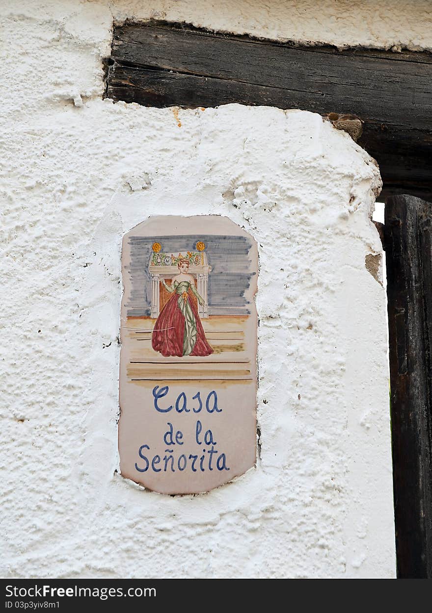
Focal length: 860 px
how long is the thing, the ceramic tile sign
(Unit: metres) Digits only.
0.39
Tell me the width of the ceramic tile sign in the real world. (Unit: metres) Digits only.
0.19
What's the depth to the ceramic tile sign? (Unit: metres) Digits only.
1.23
